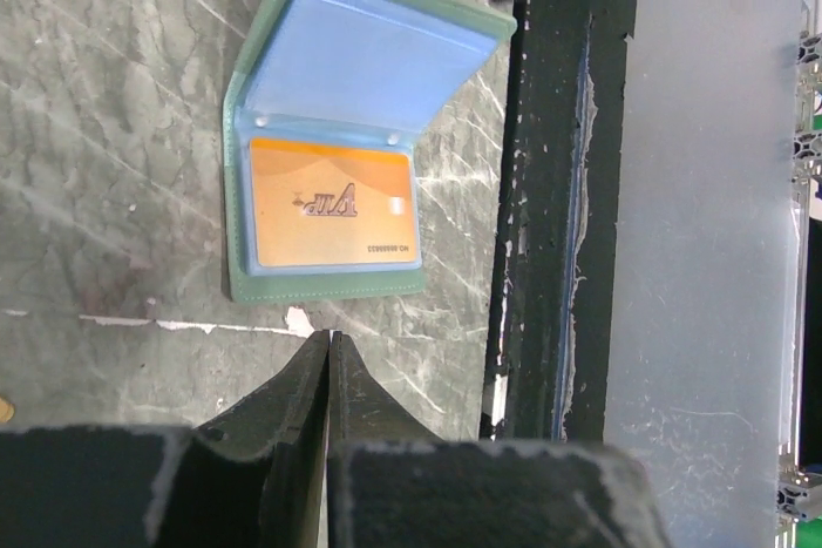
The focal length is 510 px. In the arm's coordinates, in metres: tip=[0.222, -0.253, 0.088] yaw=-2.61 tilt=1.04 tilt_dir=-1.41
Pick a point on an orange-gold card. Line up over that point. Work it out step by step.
Orange-gold card: at (333, 204)
Spot straight below the gripper: (238, 331)
Offset right in the picture ≈ 0.039 m
Offset up in the picture ≈ 0.057 m
Picture right, in the arm's axes = (cos(yaw), sin(yaw)) = (cos(-2.61), sin(-2.61)) = (-0.862, -0.507)
Picture up, in the arm's axes = (-sin(yaw), cos(yaw)) = (0.507, -0.862)
Move = offset right * picture right + offset up * picture up = 0.039 * (-0.862, -0.507) + 0.057 * (0.507, -0.862) = (-0.005, -0.069) m
Goal = tip + move = (0.222, -0.253) + (-0.005, -0.069) = (0.217, -0.322) m
Length of the move = sqrt((-0.005)^2 + (-0.069)^2) = 0.069 m
Lined up already (within 0.02 m)? 0.069 >= 0.02, so no
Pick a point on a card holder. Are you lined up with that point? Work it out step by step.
Card holder: at (351, 65)
Spot straight below the gripper: (238, 331)
Offset right in the picture ≈ 0.030 m
Offset up in the picture ≈ 0.109 m
Picture right, in the arm's axes = (cos(yaw), sin(yaw)) = (cos(-2.61), sin(-2.61)) = (-0.862, -0.507)
Picture up, in the arm's axes = (-sin(yaw), cos(yaw)) = (0.507, -0.862)
Move = offset right * picture right + offset up * picture up = 0.030 * (-0.862, -0.507) + 0.109 * (0.507, -0.862) = (0.029, -0.109) m
Goal = tip + move = (0.222, -0.253) + (0.029, -0.109) = (0.251, -0.362) m
Length of the move = sqrt(0.029^2 + (-0.109)^2) = 0.113 m
Lined up (within 0.02 m)? 0.113 >= 0.02, so no
